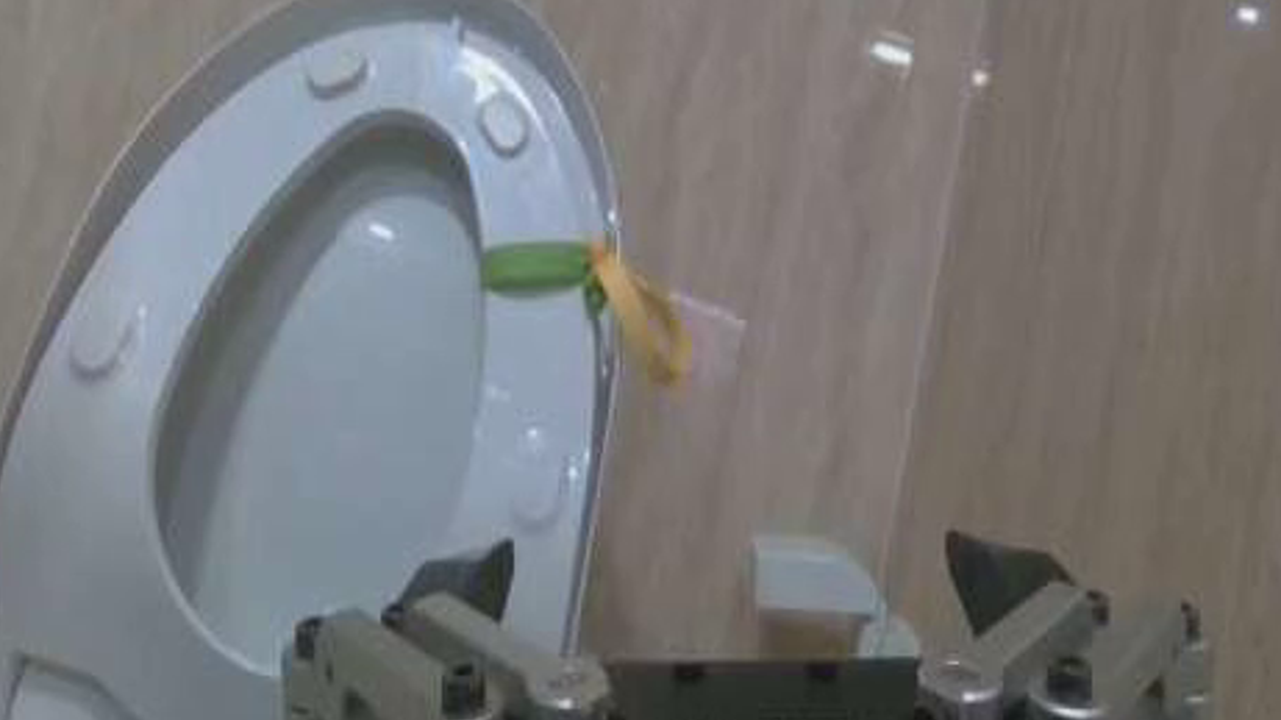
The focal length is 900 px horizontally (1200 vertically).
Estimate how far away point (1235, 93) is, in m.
0.47
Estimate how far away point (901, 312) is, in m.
0.93
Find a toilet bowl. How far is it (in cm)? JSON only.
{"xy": [282, 401], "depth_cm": 64.1}
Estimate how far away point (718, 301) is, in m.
0.93
